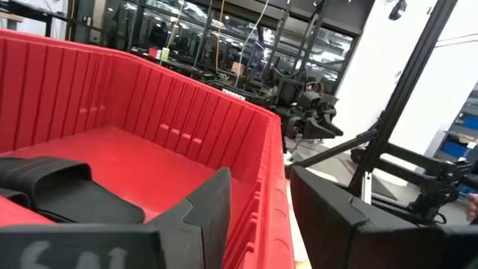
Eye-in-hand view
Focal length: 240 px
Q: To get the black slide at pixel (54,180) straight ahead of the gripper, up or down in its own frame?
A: down
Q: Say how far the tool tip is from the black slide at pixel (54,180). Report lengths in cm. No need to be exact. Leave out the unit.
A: 36
